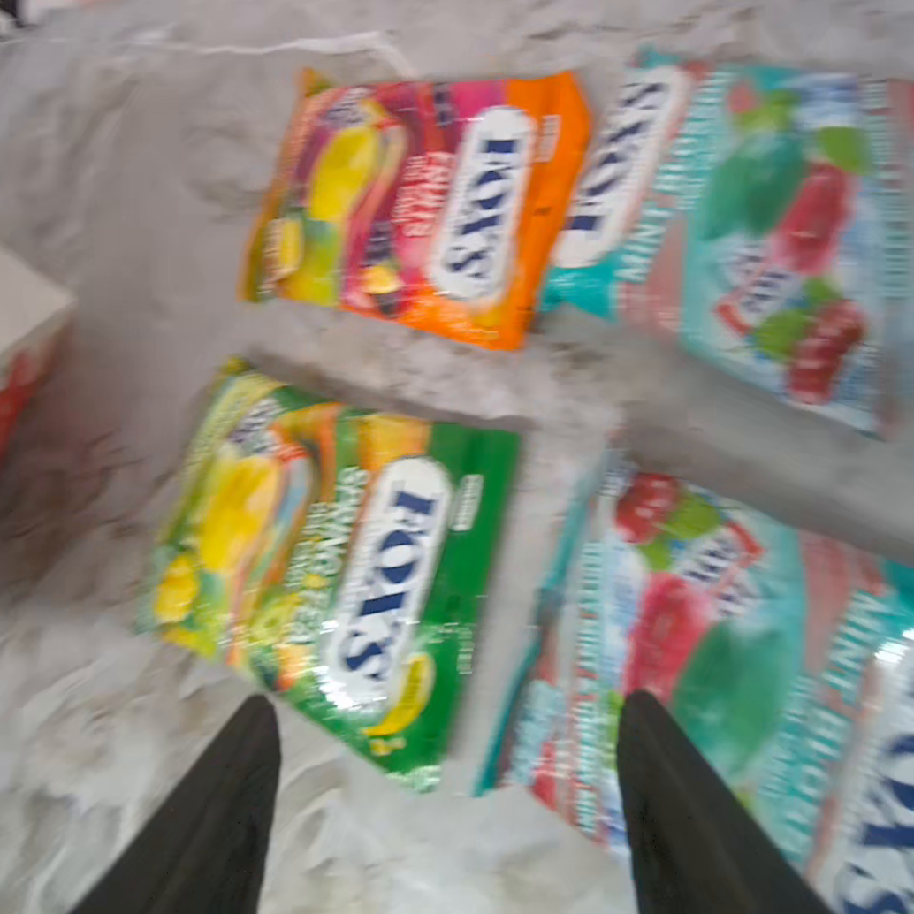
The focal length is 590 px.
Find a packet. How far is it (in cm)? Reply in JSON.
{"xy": [329, 538], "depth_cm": 25.8}
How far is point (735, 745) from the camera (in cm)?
18.7
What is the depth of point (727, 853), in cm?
6.3
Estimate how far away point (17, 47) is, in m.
0.502
